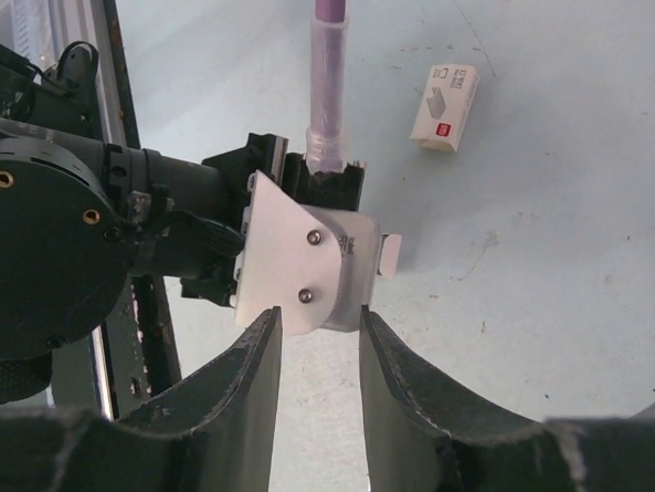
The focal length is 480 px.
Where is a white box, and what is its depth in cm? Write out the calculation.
Location: (442, 110)
Opposite edges: (432, 148), (457, 65)
Size in the image = √((457 − 432)² + (148 − 65)²) = 87 px
True size ≈ 5.7 cm
Depth = focal length × true size ÷ size in the image = 480 × 5.7 ÷ 87 = 31.4 cm
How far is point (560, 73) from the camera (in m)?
0.307
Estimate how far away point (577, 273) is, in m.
0.284
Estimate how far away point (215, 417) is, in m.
0.070
